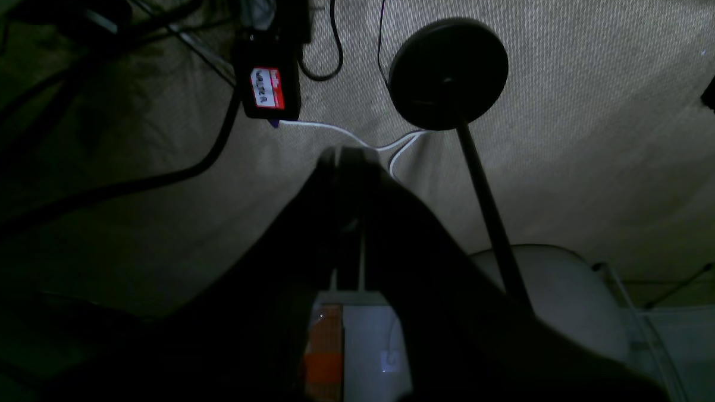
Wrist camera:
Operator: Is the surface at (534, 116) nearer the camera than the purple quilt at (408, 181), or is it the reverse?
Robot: Purple quilt not found
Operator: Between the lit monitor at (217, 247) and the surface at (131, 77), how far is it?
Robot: Not in the image
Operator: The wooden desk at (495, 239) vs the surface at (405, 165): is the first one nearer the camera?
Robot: Not visible
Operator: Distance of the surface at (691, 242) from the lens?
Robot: Approx. 1.10m
